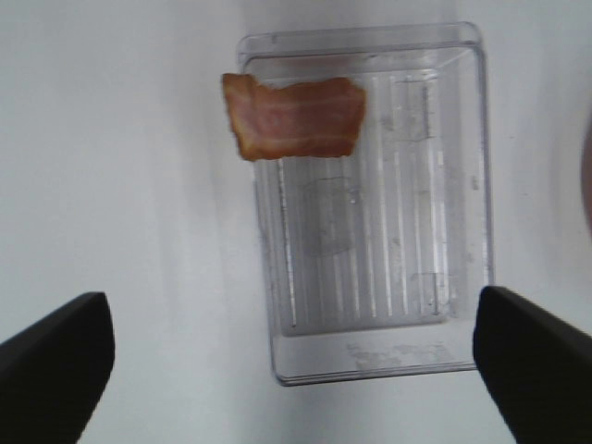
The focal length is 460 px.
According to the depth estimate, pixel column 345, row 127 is 29.2 centimetres from the camera.
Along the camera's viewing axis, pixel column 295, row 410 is 31.9 centimetres out.
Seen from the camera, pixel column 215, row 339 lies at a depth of 30.8 centimetres.
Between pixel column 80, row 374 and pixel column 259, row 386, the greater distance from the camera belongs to pixel column 259, row 386.
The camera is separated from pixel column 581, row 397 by 8.2 centimetres.
